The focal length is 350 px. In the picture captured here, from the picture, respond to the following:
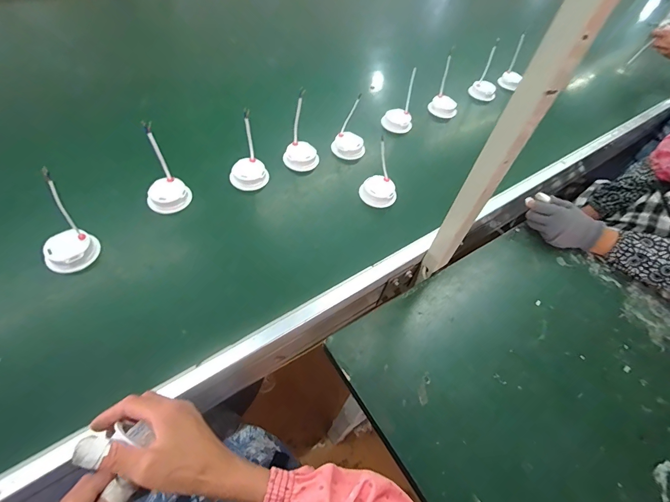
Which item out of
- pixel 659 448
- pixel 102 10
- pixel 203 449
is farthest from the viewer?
pixel 102 10

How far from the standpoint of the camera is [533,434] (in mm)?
487

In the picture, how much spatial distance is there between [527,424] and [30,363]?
1850 mm

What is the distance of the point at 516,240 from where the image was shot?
2.259ft

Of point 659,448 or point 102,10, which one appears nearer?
point 659,448

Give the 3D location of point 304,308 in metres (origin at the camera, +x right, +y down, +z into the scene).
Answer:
(-0.046, 0.086, 0.528)

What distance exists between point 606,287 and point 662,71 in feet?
3.801

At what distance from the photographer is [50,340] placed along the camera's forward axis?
1474 millimetres

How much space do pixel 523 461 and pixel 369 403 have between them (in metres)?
0.215

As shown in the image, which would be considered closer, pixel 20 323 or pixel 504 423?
pixel 504 423

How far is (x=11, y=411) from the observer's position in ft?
4.866

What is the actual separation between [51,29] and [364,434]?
1.573 metres

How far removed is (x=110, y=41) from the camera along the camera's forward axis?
4.036 feet

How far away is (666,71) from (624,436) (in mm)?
1412

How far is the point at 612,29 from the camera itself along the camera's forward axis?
79.05 inches

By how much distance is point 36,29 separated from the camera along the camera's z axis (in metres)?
1.085

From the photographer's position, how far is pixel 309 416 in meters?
1.112

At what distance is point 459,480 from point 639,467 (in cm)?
24.8

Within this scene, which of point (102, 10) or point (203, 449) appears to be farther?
point (102, 10)

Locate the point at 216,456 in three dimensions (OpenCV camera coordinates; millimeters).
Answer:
(-110, 190, 325)

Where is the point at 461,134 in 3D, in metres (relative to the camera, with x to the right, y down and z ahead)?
(0.309, -0.286, 0.861)

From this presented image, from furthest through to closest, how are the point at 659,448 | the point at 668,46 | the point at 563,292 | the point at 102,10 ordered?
the point at 102,10, the point at 668,46, the point at 563,292, the point at 659,448

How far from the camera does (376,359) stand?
0.530m
